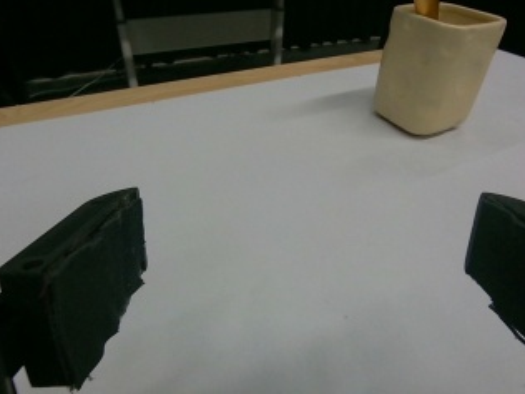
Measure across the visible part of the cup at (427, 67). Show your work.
True size ≈ 9.8 cm
Edges: (383, 56), (481, 81)
Size in pixels = sqrt((481 - 383)^2 + (81 - 56)^2) = 101 px
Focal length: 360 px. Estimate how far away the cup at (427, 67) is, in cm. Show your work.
Distance = focal length * true size / size in pixels = 360 * 9.8 / 101 = 34.9 cm
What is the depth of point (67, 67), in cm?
193.8
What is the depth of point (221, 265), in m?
0.234
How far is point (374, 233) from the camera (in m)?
0.263
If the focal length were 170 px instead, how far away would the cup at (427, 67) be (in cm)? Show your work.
Distance = focal length * true size / size in pixels = 170 * 9.8 / 101 = 16.5 cm
